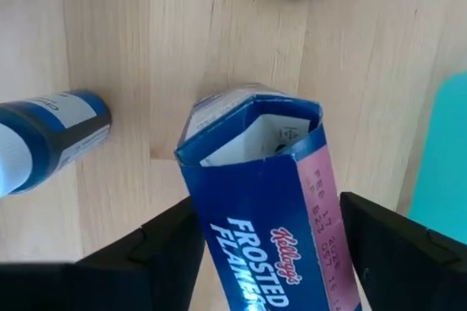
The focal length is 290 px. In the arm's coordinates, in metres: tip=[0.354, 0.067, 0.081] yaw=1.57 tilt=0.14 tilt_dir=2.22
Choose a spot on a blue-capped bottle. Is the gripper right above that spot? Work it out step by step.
Blue-capped bottle: pixel (27, 142)
Spot straight below the gripper: (278, 204)
Error right in the image ≈ -0.090 m
Error up in the image ≈ 0.023 m
Image right, in the arm's axes = (cos(yaw), sin(yaw)) = (cos(1.57), sin(1.57)) = (0.001, 1.000)
Image up, in the arm's axes = (-sin(yaw), cos(yaw)) = (-1.000, 0.001)
Move = error right · image right + error up · image up = -0.090 · (0.001, 1.000) + 0.023 · (-1.000, 0.001) = (-0.023, -0.090) m
New position = tip + move = (0.354, 0.067) + (-0.023, -0.090) = (0.331, -0.023) m
Length of the move = √((-0.023)² + (-0.090)²) = 0.093 m
Lined up (within 0.02 m)? 0.093 ≥ 0.02, so no
